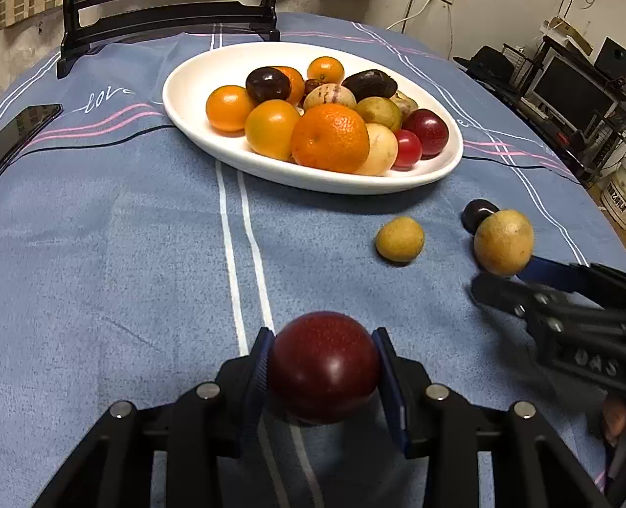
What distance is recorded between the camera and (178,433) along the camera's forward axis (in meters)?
0.06

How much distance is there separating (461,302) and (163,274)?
16.4 cm

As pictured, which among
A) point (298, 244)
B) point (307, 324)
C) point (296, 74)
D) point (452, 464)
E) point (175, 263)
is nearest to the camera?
point (452, 464)

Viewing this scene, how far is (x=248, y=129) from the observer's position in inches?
6.80

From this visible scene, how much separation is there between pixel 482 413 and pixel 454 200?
187 mm

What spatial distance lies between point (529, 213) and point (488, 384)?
0.637ft

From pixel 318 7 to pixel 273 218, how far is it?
3.775ft

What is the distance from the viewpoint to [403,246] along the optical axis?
0.16m

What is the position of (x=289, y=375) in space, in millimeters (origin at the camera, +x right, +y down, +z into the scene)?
(-8, 39, 90)

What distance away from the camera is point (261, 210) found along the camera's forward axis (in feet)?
0.57

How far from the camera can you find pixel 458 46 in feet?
3.47

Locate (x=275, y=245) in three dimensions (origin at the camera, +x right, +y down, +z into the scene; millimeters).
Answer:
(-20, -5, 160)

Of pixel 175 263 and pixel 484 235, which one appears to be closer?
pixel 175 263

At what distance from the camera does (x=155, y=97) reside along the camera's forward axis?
22.8 centimetres

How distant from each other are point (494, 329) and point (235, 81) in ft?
0.98

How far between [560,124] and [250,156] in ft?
5.28

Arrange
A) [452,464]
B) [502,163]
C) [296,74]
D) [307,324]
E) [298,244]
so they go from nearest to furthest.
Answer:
[452,464]
[307,324]
[298,244]
[296,74]
[502,163]

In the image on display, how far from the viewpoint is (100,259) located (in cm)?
13.0

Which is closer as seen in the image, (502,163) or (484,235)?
(484,235)

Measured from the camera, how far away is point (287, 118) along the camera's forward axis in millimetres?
170

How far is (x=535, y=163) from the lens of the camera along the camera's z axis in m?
0.30

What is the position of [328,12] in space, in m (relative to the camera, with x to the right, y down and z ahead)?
(0.054, -0.933, 0.884)

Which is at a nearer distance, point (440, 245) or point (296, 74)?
point (440, 245)
